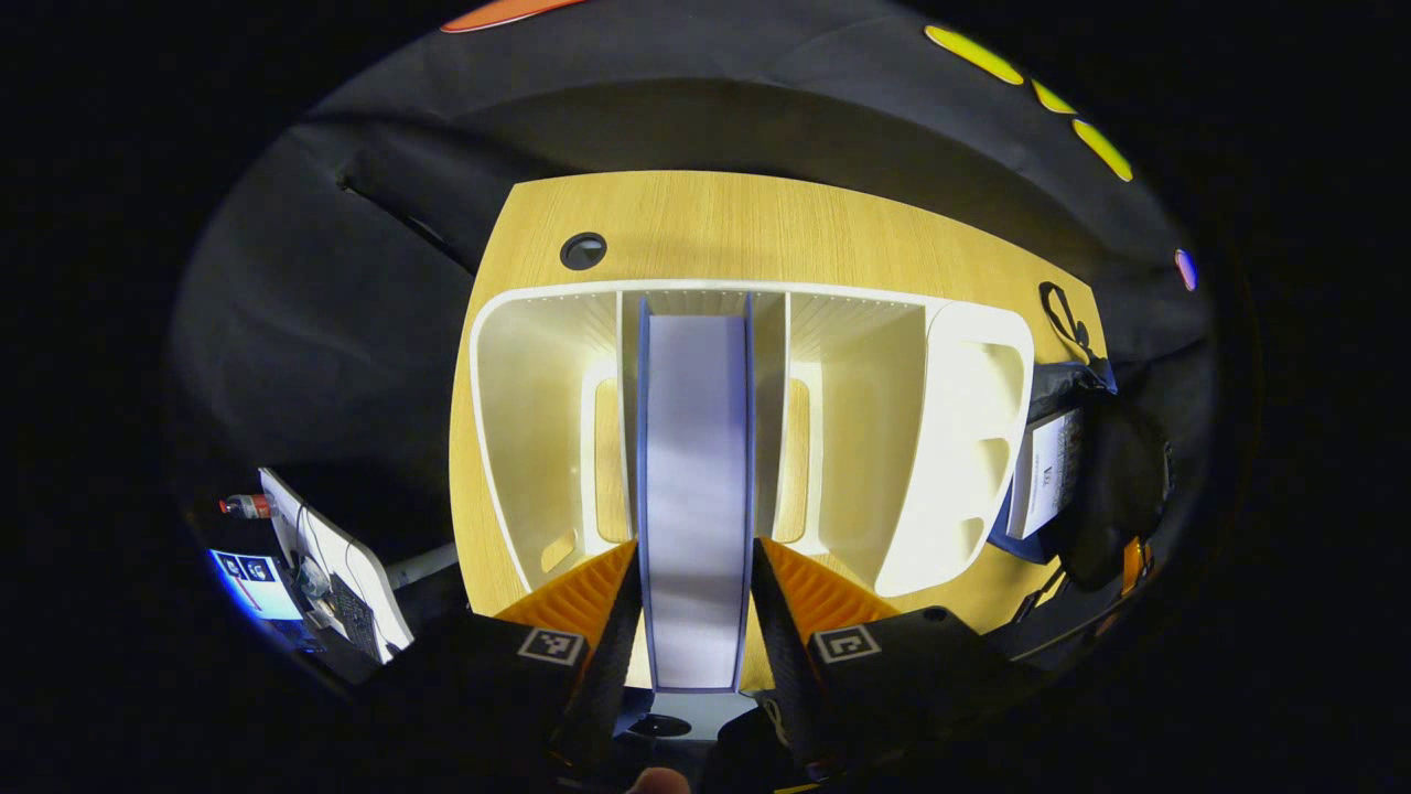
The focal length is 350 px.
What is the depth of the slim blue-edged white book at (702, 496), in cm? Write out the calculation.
Physical span: about 4.5 cm
Edges: (635, 496), (753, 496)
Span in the image = 753 - 635 = 118 px
Depth = focal length * physical span / span in the image = 350 * 4.5 / 118 = 13.3 cm
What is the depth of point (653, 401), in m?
0.132
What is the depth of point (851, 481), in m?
0.261
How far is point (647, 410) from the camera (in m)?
0.131
